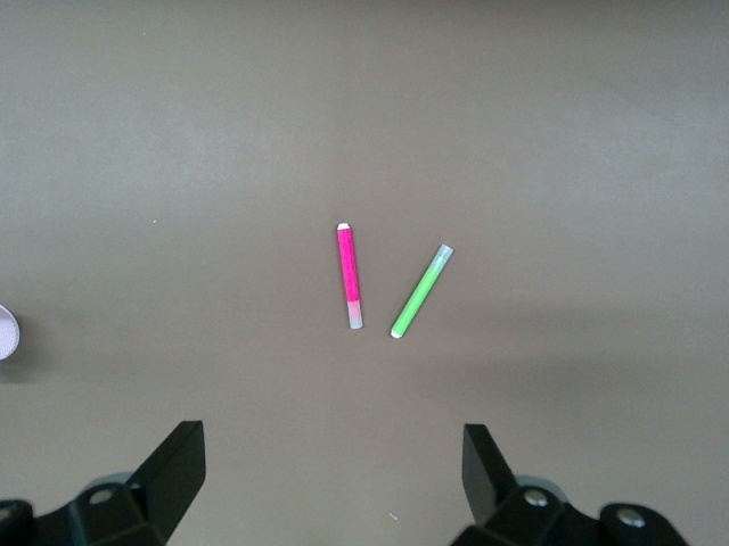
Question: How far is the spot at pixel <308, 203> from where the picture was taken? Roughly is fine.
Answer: 55 cm

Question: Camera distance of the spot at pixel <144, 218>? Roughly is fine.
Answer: 55 cm

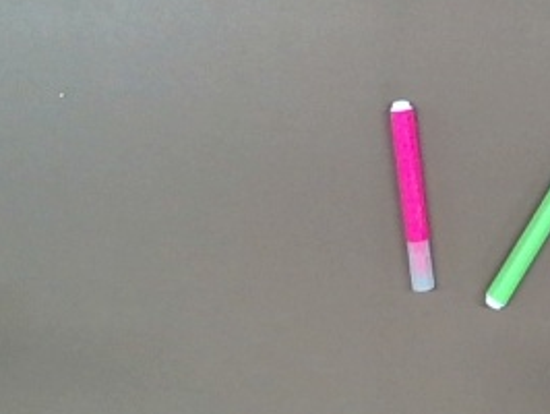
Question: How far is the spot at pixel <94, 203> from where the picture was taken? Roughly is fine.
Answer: 60 cm

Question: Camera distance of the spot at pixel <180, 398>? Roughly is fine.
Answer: 61 cm

